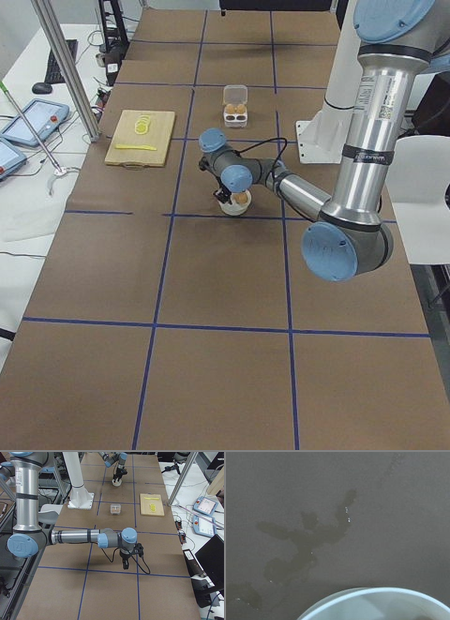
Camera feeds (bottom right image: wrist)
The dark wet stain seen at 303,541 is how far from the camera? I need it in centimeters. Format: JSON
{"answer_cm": 17.4}
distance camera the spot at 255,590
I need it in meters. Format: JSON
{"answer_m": 0.172}
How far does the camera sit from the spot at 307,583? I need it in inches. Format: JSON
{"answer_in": 6.9}
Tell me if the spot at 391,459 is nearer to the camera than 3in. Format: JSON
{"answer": false}
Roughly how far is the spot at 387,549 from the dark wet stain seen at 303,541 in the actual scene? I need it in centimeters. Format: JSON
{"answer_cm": 5.1}
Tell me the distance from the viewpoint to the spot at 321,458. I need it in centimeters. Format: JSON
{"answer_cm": 17.1}
